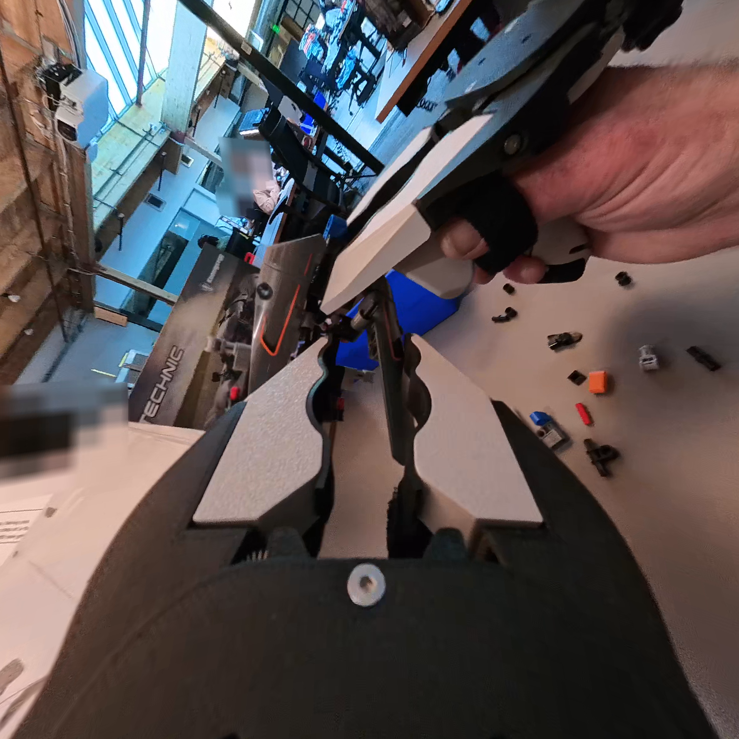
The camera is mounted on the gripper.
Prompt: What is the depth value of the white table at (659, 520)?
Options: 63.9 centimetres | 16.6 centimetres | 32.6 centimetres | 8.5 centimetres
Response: 16.6 centimetres

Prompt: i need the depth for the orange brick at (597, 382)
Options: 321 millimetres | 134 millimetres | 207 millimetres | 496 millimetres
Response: 207 millimetres

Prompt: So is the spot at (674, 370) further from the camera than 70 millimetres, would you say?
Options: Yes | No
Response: Yes

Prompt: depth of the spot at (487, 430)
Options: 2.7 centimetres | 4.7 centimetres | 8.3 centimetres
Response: 8.3 centimetres

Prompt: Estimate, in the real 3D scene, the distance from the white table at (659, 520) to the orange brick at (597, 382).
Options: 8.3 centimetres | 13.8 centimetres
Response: 8.3 centimetres

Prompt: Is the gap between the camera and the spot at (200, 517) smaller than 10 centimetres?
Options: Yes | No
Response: Yes

